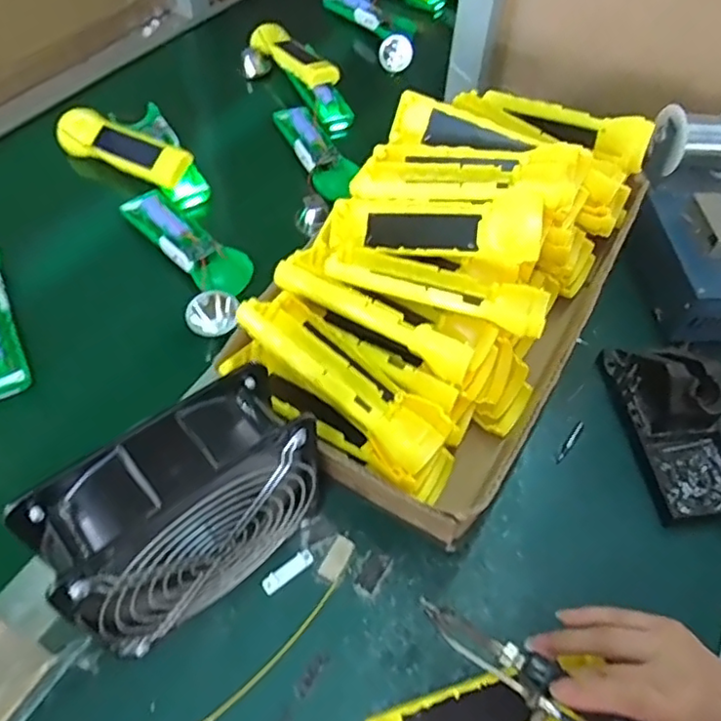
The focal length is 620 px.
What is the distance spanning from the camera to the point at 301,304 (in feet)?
1.51

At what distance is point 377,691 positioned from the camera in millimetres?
397

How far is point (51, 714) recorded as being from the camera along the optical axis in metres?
0.38

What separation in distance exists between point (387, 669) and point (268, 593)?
9.3 cm

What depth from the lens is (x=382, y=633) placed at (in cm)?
41.6

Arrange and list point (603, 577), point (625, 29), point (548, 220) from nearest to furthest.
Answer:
point (603, 577)
point (548, 220)
point (625, 29)

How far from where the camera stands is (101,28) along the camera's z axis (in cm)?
83.3

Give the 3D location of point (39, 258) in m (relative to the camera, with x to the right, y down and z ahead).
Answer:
(-0.314, -0.101, 0.626)

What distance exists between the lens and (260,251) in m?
1.17

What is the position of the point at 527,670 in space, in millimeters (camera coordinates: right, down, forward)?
(99, 182, 361)

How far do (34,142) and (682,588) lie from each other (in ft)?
2.70

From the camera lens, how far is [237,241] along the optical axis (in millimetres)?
1161

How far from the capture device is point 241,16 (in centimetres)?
100.9

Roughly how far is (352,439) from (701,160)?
473 millimetres

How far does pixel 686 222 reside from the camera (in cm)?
57.3

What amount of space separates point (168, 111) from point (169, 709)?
911 mm

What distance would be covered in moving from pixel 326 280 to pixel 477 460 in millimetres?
190

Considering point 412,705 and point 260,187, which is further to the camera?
point 260,187

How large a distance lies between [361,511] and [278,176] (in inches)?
31.62

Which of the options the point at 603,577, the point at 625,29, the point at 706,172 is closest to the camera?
the point at 603,577

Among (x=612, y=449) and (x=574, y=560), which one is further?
(x=612, y=449)

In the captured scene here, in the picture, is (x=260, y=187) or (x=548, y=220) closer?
(x=548, y=220)

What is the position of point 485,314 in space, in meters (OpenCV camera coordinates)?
(0.090, -0.033, 0.432)
